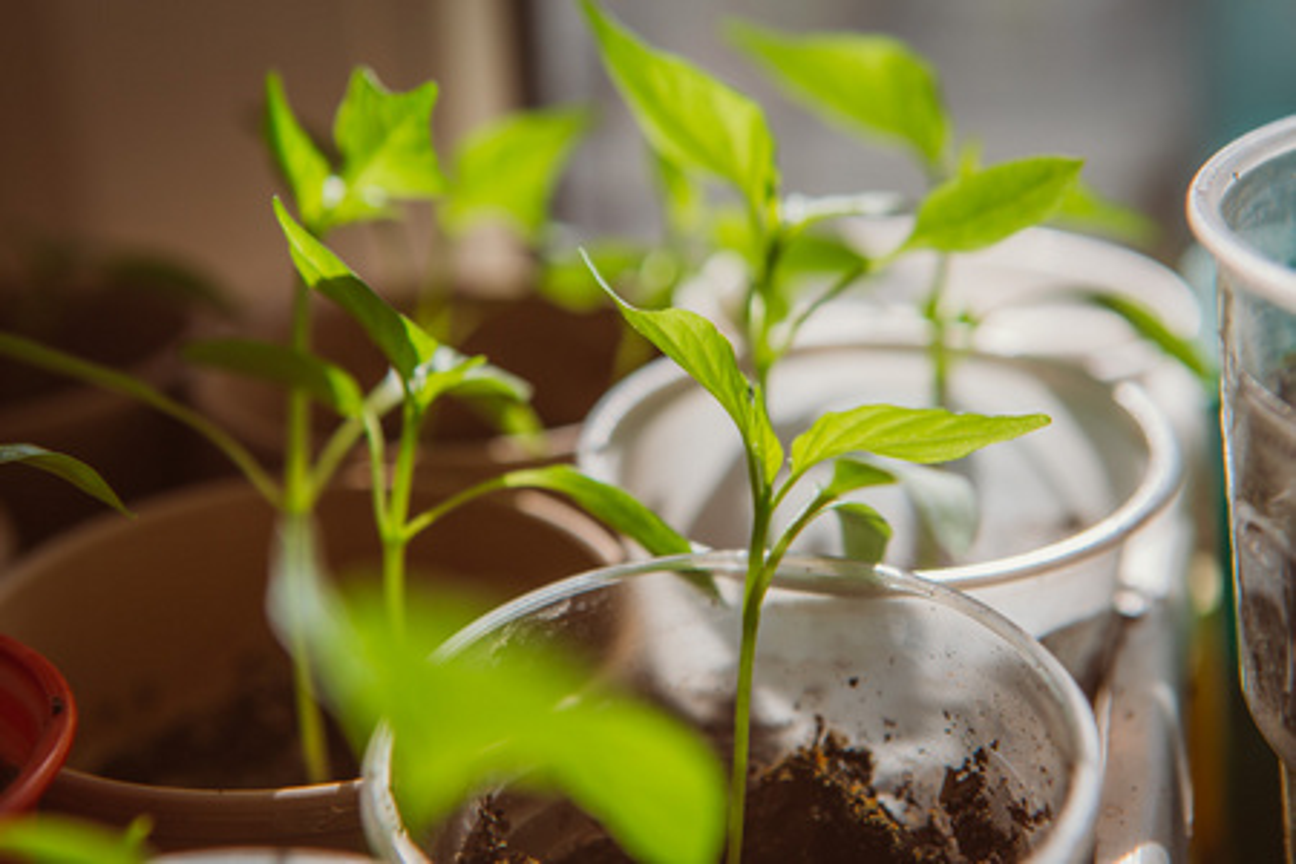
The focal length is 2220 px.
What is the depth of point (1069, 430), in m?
0.338
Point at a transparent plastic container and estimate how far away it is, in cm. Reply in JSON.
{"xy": [1018, 482], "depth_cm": 34.1}
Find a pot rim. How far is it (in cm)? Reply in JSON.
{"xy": [963, 574], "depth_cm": 28.6}
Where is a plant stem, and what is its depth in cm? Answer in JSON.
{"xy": [300, 511], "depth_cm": 31.9}
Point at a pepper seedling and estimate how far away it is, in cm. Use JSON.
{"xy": [948, 171], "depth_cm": 34.2}
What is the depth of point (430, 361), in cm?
28.1
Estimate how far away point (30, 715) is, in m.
0.272
